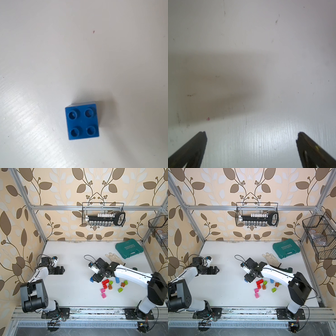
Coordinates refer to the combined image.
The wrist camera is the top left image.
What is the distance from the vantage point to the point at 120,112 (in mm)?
184

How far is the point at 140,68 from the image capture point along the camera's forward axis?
0.610 ft

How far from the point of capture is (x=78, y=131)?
0.148 meters

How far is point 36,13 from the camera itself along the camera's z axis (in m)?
0.194

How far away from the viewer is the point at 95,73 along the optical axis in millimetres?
187

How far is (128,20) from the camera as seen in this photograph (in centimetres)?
19.0

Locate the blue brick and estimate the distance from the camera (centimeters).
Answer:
(82,120), 15.0 centimeters

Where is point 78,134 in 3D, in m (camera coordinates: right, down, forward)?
(-0.006, 0.047, 0.148)

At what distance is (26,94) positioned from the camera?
0.621ft

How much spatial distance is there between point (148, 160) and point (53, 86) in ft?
0.479

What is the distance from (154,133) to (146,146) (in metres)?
0.019

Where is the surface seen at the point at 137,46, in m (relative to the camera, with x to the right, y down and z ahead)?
(0.065, -0.042, 0.187)

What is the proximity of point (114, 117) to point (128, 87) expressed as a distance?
3.7 cm

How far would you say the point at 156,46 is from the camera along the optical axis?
7.35 inches

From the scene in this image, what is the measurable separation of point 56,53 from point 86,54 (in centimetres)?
3.7
